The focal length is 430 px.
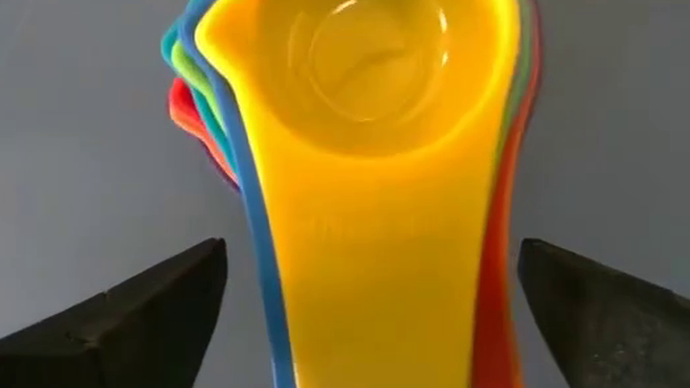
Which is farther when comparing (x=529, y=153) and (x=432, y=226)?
(x=529, y=153)

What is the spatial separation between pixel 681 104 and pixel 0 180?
0.244 meters

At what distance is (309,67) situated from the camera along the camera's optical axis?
9.1cm

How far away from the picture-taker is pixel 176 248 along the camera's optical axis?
0.505 ft

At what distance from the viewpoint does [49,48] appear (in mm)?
157

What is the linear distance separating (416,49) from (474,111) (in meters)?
0.022

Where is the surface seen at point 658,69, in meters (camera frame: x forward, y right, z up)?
(0.140, 0.103, 0.041)

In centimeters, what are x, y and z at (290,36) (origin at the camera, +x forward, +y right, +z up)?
(8.7, -1.1, 3.3)

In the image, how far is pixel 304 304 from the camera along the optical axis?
0.082m

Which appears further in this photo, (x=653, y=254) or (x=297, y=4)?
(x=653, y=254)

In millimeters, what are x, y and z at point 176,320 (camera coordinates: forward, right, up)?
(81, -32, -24)

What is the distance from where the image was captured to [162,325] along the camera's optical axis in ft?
0.249

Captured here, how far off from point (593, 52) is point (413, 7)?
8.7 cm

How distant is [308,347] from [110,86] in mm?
128

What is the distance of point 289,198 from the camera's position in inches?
3.16

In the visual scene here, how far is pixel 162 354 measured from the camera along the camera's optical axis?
76 mm

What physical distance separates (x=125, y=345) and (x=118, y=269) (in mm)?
104

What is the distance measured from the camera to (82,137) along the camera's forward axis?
15.6 centimetres

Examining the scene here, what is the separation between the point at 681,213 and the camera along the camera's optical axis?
0.140 meters

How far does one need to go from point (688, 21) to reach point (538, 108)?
5.6cm

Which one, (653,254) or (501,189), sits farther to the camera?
(653,254)
